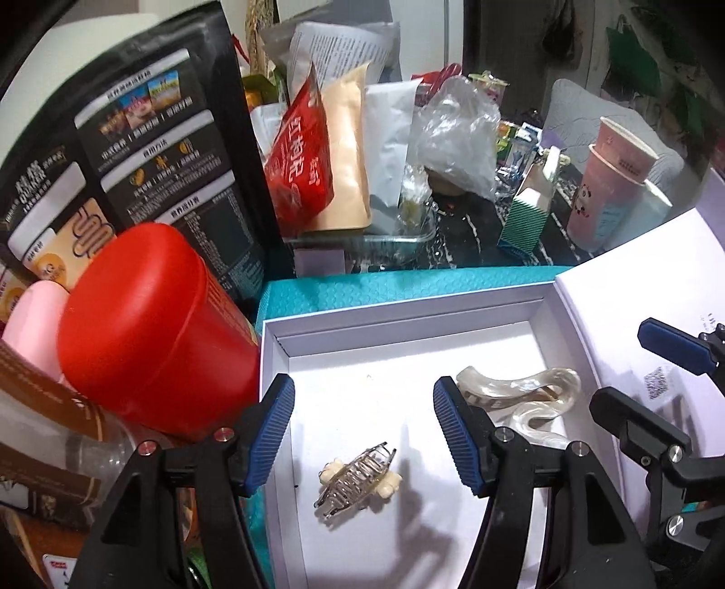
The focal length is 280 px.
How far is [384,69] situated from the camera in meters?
0.283

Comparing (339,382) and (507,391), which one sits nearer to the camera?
(507,391)

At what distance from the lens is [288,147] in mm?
213

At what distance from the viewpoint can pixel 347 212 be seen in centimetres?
21.2

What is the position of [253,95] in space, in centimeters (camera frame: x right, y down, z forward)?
(-15.3, -30.2, 29.2)

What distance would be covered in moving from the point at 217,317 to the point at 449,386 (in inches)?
4.42

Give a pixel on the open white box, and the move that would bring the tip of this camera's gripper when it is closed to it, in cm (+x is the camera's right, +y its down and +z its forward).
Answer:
[407,313], offset (3.2, -3.0, 5.9)

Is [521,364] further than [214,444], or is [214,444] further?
[521,364]

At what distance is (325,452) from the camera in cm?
17.9

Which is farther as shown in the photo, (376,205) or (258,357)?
(376,205)

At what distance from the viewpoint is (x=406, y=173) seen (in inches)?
8.97

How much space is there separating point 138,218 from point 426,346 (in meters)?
0.234

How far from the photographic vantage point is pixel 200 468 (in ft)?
0.190

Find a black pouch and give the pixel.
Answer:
[137, 149]

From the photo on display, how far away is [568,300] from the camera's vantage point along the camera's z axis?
0.544ft

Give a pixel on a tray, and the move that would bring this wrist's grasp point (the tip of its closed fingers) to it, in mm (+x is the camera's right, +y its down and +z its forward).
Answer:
[389, 248], offset (27, -90, 126)

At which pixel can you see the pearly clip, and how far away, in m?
(531, 398), 0.160 m

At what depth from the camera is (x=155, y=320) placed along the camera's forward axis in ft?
0.287

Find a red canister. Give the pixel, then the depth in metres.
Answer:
(148, 325), 0.085 metres

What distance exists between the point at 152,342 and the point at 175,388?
0.095 feet

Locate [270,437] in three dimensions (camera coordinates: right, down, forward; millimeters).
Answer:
(-31, 45, 84)

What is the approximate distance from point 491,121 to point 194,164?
248 millimetres
